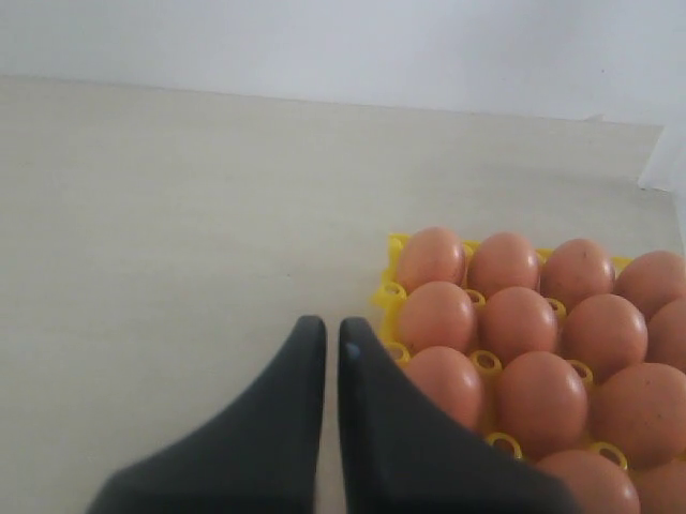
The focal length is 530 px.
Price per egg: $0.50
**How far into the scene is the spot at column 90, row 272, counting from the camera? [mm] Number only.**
381

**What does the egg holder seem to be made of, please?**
It seems to be plastic.

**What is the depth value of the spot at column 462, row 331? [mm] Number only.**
277

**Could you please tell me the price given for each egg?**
The price given for each egg is $0.50.

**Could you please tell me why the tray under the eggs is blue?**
The tray under the eggs is actually yellow, not blue.

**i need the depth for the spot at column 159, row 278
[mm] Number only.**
381

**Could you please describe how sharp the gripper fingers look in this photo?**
Dark and out of focus.

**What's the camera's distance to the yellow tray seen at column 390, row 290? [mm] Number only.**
327

